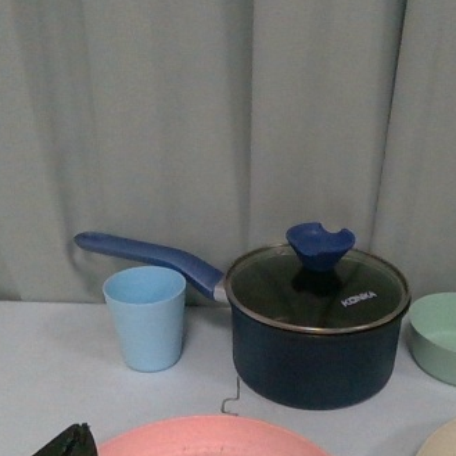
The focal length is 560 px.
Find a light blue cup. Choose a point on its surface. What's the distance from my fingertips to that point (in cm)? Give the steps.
Where the fingertips would meet: pixel (307, 429), depth ~ 10.2 cm
Light blue cup: pixel (140, 338), depth ~ 51.8 cm
Forward = object depth - fingertip depth = 51.8 - 10.2 = 41.6 cm
Right of the fingertips ~ -11.9 cm
Down from the fingertips ~ 0.3 cm
Straight-line distance = sqrt(forward**2 + right**2 + down**2) = sqrt(41.6**2 + (-11.9)**2 + 0.3**2) = 43.3 cm
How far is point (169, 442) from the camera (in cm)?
44.0
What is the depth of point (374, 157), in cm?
53.3
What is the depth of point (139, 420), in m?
0.489
